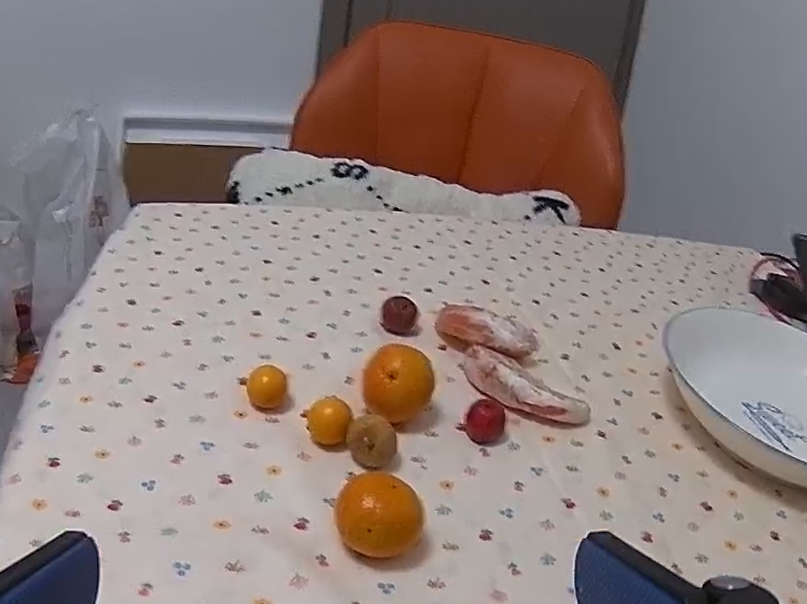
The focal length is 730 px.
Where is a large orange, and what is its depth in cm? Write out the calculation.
Pixel: (399, 376)
Edge pixels: (366, 364), (429, 400)
Size in pixels = sqrt((429 - 366)^2 + (400 - 364)^2) = 73 px
Actual size ≈ 4.0 cm
Distance = focal length * actual size / size in pixels = 730 * 4.0 / 73 = 40.0 cm
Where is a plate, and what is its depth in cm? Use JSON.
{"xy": [784, 398], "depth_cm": 47.4}
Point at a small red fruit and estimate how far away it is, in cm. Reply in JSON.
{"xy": [486, 415], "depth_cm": 40.0}
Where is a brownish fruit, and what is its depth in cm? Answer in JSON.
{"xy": [373, 443], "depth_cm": 36.6}
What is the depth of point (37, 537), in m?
0.303
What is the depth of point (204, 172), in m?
1.784
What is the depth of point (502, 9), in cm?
172.5
